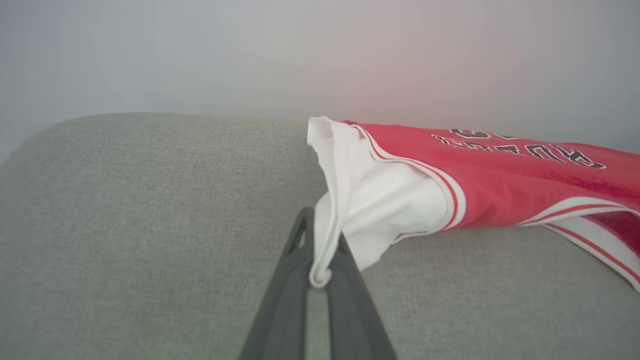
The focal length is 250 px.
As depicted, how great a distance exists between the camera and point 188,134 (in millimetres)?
238

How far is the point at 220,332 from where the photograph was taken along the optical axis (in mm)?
149

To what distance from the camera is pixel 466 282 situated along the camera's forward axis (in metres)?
0.181

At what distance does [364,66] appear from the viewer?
0.368 meters

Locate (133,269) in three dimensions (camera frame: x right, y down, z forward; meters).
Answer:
(-0.126, 0.060, 0.165)

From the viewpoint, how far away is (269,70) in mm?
379

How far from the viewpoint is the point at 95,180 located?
7.92 inches

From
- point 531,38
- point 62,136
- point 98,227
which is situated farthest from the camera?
point 531,38

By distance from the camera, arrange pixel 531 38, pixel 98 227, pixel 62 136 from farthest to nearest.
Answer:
1. pixel 531 38
2. pixel 62 136
3. pixel 98 227

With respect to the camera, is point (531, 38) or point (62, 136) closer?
point (62, 136)

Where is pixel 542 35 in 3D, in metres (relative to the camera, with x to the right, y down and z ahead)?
(0.286, -0.186, 0.317)

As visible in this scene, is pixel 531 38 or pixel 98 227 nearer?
pixel 98 227

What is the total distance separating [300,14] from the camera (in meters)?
0.315

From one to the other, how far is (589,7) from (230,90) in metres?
0.484

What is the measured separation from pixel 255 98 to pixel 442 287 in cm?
37.6

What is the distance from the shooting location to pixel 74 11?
0.318 meters

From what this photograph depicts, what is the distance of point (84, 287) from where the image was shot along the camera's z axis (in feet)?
0.513

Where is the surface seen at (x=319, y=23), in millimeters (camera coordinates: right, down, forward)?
(0, -196, 322)

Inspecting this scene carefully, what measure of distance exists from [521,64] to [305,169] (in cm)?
35.8

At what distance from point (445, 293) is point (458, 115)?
1.158 feet

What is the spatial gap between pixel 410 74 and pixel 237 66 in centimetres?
25.5

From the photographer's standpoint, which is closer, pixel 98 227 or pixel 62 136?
pixel 98 227

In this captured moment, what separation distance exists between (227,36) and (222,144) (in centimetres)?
19.3
